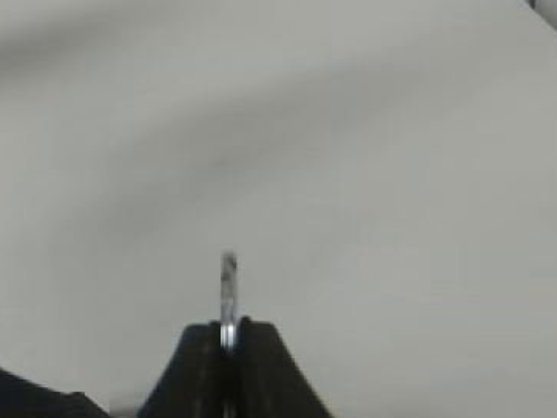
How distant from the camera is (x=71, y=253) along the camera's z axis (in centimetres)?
37.1

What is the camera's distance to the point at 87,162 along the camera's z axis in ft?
1.349

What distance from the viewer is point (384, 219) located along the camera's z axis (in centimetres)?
35.3

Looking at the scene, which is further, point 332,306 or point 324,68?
point 324,68

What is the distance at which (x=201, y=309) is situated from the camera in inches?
13.23

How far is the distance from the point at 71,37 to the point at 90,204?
6.04 inches

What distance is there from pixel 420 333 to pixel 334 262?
2.04 inches

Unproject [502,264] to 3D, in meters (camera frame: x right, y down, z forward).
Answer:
(0.094, 0.024, 0.327)

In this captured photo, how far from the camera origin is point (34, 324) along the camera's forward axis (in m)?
0.345

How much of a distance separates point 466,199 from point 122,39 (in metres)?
0.249

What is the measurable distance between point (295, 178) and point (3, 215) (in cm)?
15.6

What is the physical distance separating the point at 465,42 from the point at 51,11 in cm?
27.7

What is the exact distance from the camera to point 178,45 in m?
0.467

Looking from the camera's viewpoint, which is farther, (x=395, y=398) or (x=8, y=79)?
(x=8, y=79)

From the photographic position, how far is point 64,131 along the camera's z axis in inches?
16.99

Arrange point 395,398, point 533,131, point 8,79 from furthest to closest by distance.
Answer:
point 8,79 > point 533,131 > point 395,398

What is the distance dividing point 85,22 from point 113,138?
120 mm

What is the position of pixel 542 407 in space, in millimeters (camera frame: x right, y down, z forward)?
(96, 73, 283)

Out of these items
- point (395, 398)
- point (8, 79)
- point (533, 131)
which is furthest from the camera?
point (8, 79)

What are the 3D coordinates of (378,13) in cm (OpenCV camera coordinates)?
(5.9, -11.6, 45.3)

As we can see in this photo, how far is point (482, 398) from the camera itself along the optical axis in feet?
0.946

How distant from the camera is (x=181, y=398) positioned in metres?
0.092
